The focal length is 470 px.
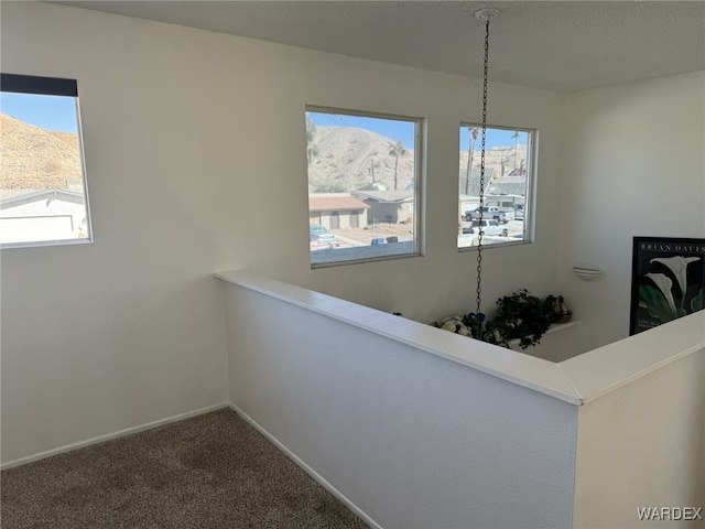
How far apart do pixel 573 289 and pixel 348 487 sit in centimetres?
370

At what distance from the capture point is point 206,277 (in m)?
2.88

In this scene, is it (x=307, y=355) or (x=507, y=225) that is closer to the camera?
(x=307, y=355)

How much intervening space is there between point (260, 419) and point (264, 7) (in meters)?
2.21

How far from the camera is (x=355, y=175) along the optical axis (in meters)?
3.50

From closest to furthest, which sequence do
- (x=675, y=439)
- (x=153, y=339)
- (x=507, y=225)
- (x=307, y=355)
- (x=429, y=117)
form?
(x=675, y=439) → (x=307, y=355) → (x=153, y=339) → (x=429, y=117) → (x=507, y=225)

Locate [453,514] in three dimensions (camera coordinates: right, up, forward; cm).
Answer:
(34, -84, 159)

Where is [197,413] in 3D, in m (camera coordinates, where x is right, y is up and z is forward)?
(-0.97, -0.93, 2.97)

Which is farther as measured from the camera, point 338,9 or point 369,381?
point 338,9

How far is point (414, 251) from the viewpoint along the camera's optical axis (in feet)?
12.8

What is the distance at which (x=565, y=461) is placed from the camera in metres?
1.23

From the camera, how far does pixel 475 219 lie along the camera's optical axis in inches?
168

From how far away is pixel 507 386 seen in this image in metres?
1.35

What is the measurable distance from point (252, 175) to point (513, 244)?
2.73 metres

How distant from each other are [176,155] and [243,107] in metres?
0.51

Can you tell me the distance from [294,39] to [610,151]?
3.22 m

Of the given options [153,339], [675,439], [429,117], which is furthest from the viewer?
[429,117]

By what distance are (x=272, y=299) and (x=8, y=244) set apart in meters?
1.33

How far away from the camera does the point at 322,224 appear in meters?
3.36

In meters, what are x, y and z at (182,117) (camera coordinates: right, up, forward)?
(-0.96, 0.83, 2.68)

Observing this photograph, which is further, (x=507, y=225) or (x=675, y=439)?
(x=507, y=225)

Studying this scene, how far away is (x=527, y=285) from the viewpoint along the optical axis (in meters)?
4.72

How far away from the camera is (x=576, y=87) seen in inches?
173
